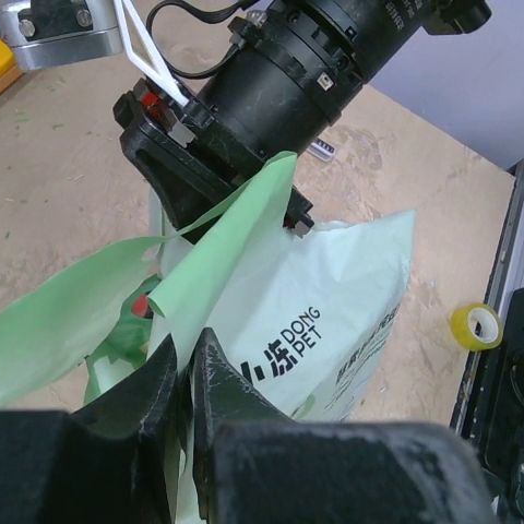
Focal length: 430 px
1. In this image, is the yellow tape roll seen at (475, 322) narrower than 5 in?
Yes
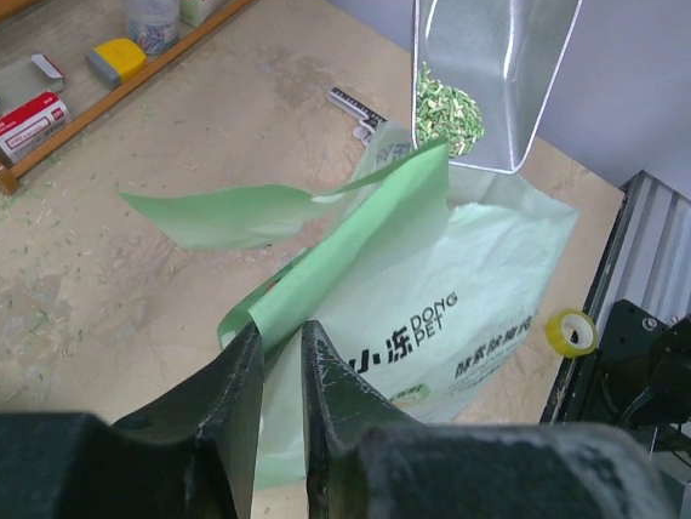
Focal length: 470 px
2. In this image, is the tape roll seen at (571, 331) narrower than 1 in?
No
